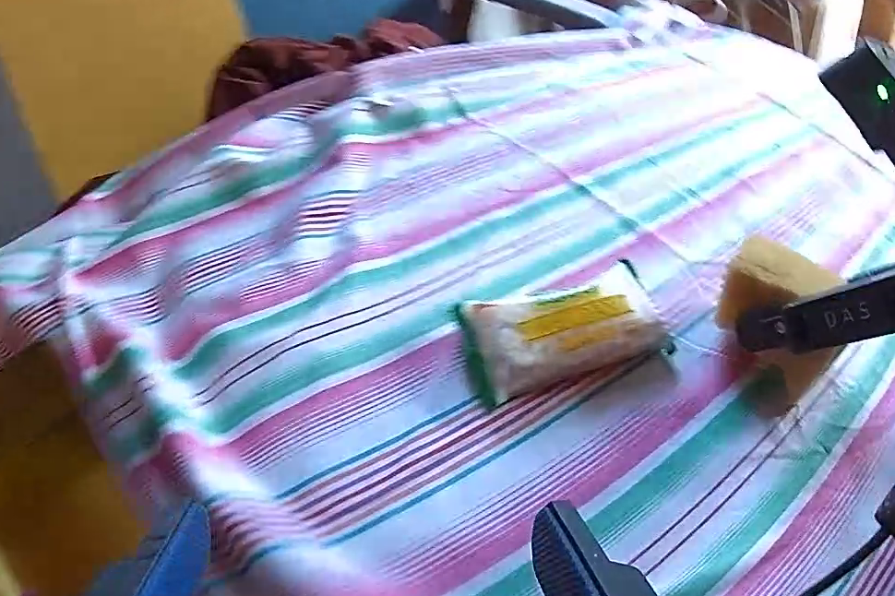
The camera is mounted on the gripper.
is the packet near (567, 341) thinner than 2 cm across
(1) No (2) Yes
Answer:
1
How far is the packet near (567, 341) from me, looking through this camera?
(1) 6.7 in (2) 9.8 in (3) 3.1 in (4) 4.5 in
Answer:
2
